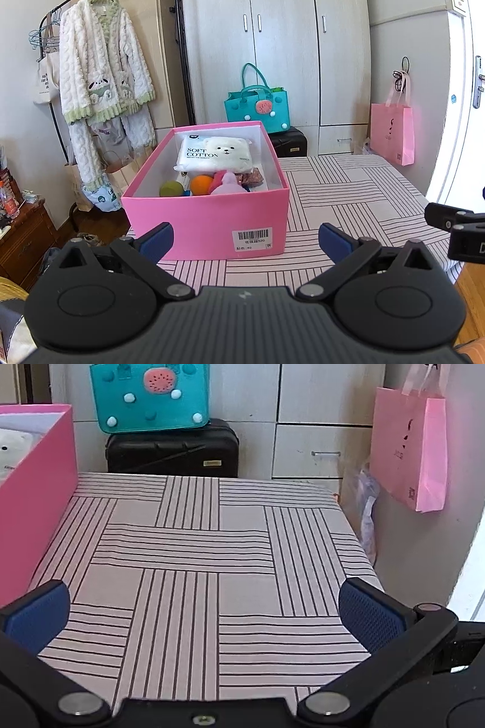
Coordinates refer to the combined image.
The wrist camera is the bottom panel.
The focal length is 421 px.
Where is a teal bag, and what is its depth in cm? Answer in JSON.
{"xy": [152, 386], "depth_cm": 101.6}
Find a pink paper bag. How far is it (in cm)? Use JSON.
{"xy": [410, 441], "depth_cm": 89.2}
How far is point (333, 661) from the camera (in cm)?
29.1
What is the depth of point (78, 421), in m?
1.25
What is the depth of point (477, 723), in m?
0.04
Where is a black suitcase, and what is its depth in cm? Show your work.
Pixel: (172, 447)
Endpoints: (106, 445), (239, 449)
Size in the image = √((239 - 106)² + (449 - 445)²) = 133 px
Real size ≈ 34.4 cm
Depth = focal length × real size / size in the image = 421 × 34.4 / 133 = 108.9 cm
